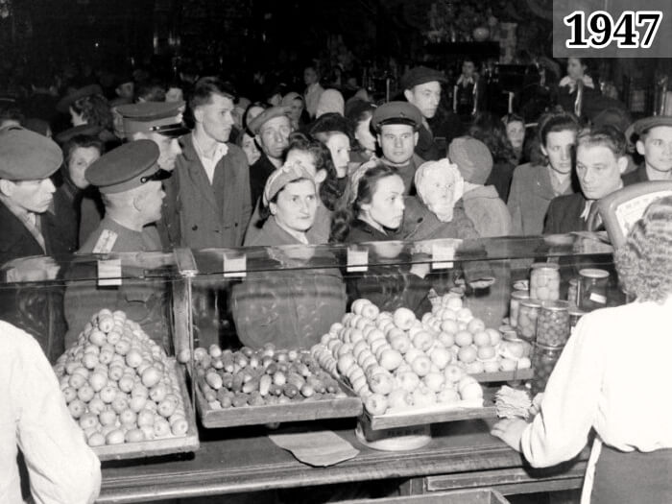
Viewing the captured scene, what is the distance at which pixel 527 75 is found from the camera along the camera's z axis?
36.0 feet

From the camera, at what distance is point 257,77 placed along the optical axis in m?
14.2

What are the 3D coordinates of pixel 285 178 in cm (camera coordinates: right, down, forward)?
(-22, -32, 353)

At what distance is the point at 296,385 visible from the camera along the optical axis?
2.89 metres

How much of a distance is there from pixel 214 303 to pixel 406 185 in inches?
77.0

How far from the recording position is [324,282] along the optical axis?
11.1 feet

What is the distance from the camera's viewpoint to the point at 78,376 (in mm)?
2889

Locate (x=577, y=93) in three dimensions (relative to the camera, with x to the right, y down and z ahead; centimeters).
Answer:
(273, -179, 930)

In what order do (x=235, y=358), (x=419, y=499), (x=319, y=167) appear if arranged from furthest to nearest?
(x=319, y=167), (x=235, y=358), (x=419, y=499)

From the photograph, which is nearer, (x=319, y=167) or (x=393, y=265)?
(x=393, y=265)

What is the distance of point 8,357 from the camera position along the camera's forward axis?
209cm

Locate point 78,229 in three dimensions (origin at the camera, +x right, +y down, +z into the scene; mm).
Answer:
(-1538, -132, 4902)

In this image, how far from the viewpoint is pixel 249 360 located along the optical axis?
3.17m

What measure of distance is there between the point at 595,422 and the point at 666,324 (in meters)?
0.36

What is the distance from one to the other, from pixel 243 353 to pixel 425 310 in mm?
876

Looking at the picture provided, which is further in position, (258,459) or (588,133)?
(588,133)

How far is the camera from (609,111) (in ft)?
22.3

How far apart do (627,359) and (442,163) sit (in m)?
1.89

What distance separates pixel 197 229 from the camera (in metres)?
4.83

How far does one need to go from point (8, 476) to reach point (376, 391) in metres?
1.22

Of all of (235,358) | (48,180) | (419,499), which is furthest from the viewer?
(48,180)

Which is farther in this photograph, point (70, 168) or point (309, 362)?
point (70, 168)

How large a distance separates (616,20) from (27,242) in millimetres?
7891
